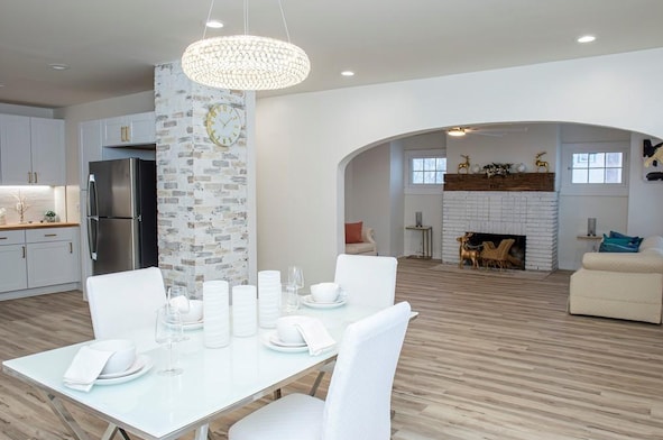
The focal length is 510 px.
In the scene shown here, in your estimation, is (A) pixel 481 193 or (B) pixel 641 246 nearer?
(B) pixel 641 246

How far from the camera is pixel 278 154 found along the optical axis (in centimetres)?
649

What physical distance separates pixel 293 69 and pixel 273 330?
49.0 inches

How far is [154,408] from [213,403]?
18cm

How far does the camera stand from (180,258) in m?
4.64

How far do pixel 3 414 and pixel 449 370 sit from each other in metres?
3.01

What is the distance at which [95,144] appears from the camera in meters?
5.78

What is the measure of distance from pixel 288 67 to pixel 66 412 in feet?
5.80

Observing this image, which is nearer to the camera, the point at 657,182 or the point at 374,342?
the point at 374,342

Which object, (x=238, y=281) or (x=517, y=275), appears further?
(x=517, y=275)

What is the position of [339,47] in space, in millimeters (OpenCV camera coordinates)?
(64, -1423, 4210)

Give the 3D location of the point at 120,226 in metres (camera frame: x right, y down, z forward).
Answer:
(-2.20, 0.06, 5.28)

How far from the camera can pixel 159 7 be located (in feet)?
10.6

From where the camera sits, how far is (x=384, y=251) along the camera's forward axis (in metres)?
10.0

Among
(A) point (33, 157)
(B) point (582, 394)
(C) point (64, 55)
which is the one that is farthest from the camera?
(A) point (33, 157)

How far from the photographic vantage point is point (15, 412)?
3138 mm

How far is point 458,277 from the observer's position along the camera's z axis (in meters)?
8.02

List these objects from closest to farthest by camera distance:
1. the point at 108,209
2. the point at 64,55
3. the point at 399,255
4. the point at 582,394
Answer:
the point at 582,394, the point at 64,55, the point at 108,209, the point at 399,255

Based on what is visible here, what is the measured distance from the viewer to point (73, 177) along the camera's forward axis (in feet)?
22.9

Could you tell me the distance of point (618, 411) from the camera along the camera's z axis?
3.18 m

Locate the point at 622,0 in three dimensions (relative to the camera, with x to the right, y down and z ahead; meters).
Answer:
(1.80, -1.36, 3.19)

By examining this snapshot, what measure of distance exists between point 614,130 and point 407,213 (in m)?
3.93

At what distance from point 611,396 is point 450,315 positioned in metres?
2.27
